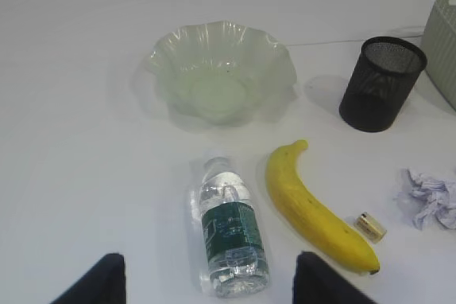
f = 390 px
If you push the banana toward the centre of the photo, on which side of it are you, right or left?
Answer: Right.
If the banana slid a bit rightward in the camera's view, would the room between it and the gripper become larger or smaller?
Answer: Larger.
